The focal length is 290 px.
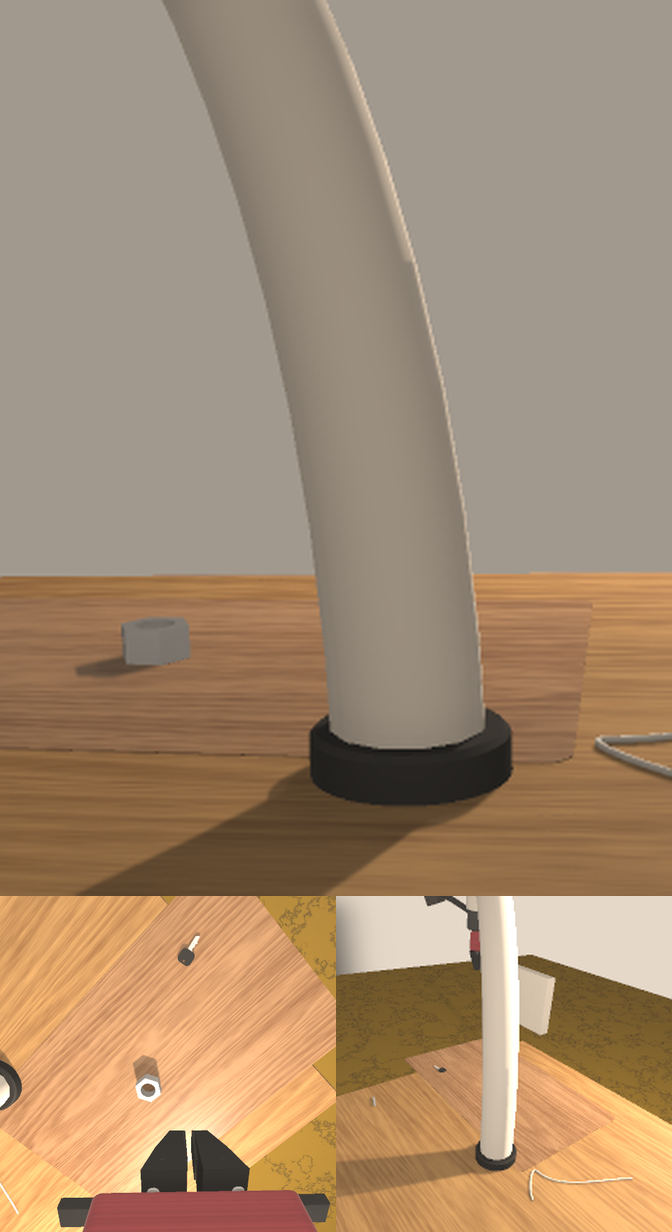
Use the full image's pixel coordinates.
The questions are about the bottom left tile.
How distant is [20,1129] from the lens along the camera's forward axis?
547 mm

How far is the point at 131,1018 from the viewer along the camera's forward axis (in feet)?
1.536

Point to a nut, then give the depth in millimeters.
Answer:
[147, 1094], 501 millimeters

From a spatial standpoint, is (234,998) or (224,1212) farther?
(234,998)

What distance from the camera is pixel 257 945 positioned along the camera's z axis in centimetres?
42.4

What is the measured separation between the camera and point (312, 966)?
4.207 ft

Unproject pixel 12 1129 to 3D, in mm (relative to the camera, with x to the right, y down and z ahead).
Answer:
(-285, 121, 548)

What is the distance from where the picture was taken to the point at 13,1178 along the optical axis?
58.7 cm

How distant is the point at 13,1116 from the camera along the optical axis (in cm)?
53.7

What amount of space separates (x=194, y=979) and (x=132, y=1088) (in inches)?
8.28

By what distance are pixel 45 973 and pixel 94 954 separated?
3.23 inches

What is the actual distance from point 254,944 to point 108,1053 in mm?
282

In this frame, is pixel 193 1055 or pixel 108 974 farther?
pixel 193 1055

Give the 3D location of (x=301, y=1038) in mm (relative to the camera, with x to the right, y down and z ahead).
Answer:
(219, -42, 470)

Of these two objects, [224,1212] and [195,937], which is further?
[195,937]

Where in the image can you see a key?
[187, 953]

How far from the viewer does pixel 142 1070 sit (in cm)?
49.9

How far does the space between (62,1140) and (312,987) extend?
504mm

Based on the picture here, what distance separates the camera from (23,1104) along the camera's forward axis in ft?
1.732
